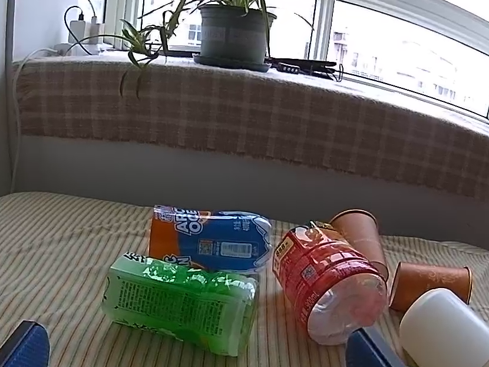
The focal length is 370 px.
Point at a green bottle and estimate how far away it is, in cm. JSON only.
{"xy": [194, 305], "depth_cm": 26.4}
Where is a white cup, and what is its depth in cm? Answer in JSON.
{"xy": [449, 342], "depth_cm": 23.3}
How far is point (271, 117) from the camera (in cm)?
54.6
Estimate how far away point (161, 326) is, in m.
0.276
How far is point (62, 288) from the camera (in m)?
0.336
